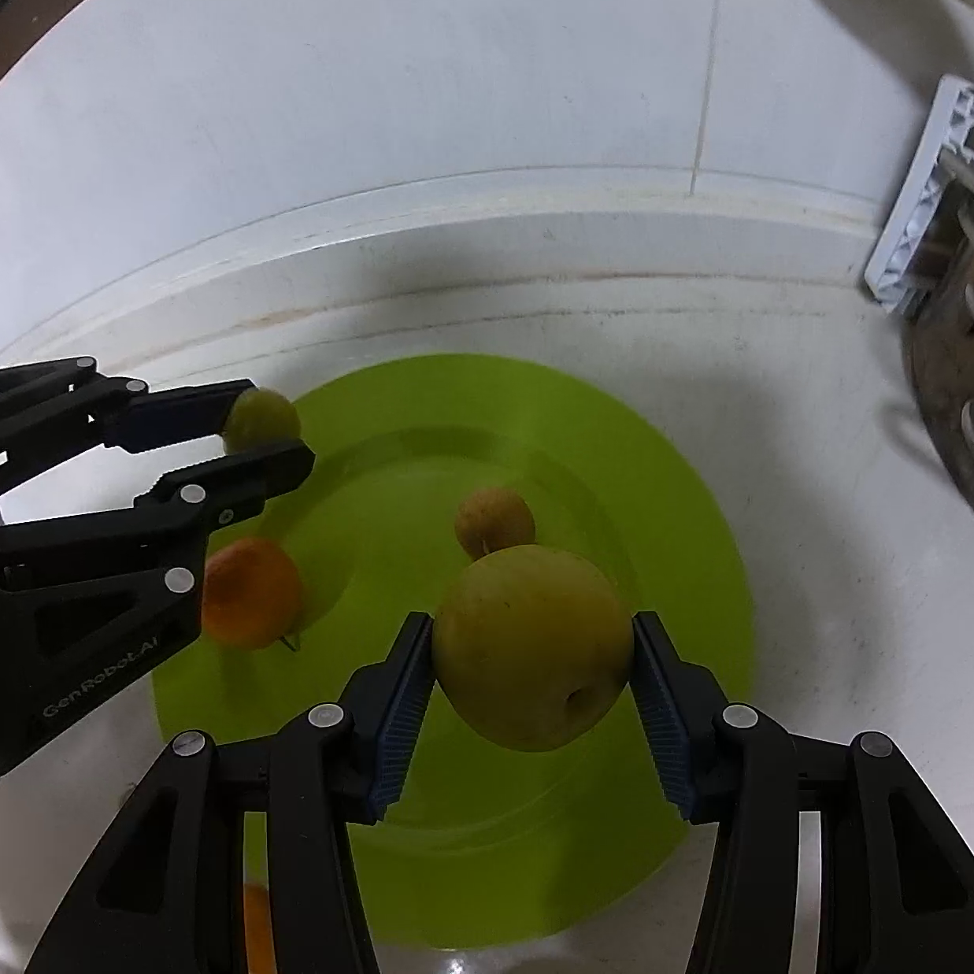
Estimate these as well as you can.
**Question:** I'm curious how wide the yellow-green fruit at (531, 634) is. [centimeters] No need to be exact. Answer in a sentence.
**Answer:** The breadth of the yellow-green fruit at (531, 634) is about 4 cm.

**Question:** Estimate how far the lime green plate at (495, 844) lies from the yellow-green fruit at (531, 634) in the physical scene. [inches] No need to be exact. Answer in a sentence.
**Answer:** distance from the yellow-green fruit at (531, 634) to the lime green plate at (495, 844) is roughly 3 in

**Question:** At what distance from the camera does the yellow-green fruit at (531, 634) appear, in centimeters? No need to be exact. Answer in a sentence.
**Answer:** Measured from the camera, the yellow-green fruit at (531, 634) is 9 cm away.

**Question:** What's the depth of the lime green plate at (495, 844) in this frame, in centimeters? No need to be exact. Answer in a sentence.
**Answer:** In this image, the depth of the lime green plate at (495, 844) is roughly 12 cm.

